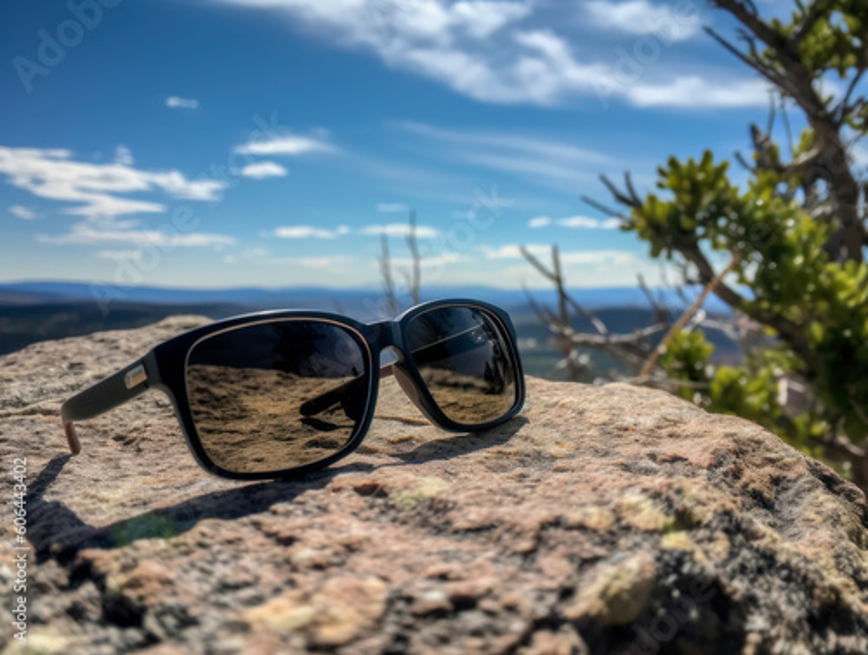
Q: Set the gripper width for the sunglass lens at 276,393: how wide is it in cm? Just the number.
A: 5.5
